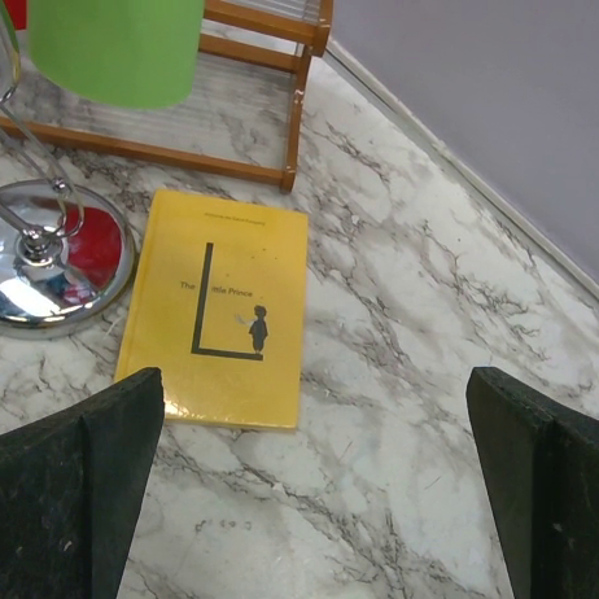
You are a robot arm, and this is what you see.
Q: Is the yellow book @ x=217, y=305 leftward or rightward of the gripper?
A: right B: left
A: B
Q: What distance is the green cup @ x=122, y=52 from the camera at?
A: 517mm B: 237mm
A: B
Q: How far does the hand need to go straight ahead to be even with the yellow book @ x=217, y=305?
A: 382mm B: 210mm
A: B
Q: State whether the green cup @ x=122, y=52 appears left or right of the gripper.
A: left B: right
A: A
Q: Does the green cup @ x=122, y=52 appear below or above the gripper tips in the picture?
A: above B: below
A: A
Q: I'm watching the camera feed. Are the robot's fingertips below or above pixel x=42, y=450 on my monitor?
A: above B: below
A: A
